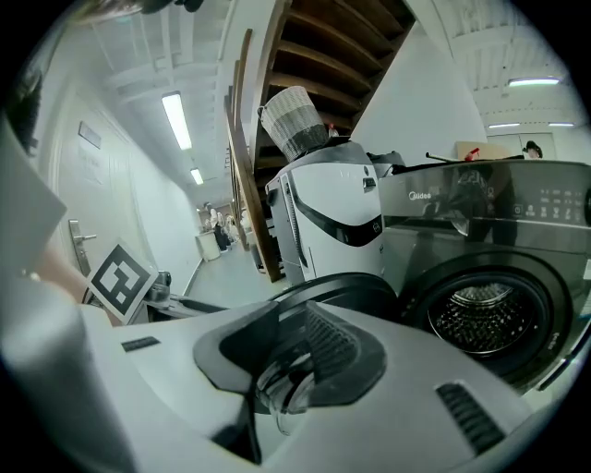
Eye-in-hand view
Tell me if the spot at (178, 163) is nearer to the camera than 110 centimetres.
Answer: no
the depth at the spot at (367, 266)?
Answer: 65.6 centimetres
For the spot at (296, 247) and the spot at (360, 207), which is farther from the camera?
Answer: the spot at (296, 247)
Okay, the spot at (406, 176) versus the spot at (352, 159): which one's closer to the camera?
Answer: the spot at (406, 176)
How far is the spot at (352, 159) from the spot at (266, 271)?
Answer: 149.4 centimetres
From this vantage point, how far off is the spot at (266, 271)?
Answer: 167.2 centimetres
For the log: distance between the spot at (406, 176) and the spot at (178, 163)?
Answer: 411.2 centimetres
